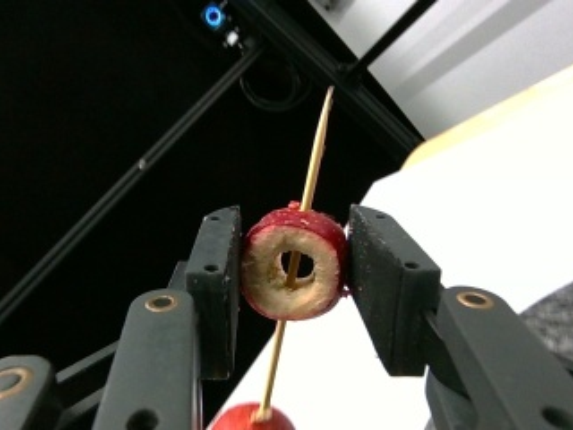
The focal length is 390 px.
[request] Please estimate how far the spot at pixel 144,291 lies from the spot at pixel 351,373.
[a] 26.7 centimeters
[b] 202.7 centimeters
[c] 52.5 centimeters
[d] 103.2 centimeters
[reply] d
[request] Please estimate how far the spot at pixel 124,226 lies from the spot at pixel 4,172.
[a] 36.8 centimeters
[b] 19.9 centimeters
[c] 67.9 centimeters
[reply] a
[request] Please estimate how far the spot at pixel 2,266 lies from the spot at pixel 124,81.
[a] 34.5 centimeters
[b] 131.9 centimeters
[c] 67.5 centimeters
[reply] c
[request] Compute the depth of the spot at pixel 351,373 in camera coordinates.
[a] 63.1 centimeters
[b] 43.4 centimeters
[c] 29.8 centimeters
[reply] c
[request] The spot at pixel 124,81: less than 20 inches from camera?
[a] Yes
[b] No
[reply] b
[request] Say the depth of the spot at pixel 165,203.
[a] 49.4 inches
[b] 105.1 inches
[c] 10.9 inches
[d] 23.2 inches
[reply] a
